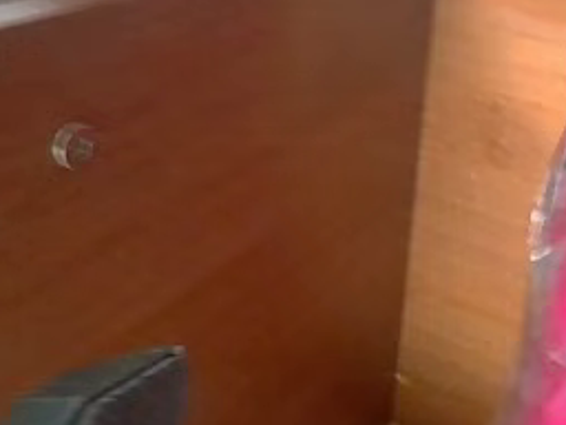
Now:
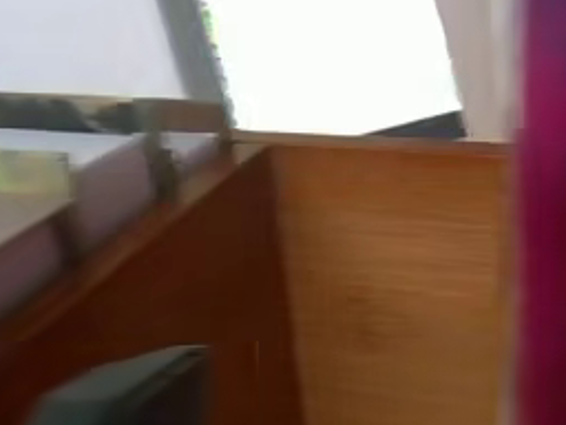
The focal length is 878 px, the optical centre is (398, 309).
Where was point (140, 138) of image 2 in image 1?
out of view
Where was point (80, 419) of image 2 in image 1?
on the gripper
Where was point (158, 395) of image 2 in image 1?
on the gripper
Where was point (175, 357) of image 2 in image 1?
on the gripper
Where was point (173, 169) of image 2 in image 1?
out of view
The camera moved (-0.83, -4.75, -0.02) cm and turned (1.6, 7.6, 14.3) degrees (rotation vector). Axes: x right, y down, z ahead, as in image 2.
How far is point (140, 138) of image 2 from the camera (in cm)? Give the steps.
In image 1: out of view, so can't triangulate
Estimated depth: about 19.5 cm
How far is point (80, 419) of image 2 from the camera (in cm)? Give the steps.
In image 1: it moves with the camera, so can't triangulate
Estimated depth: about 7.5 cm
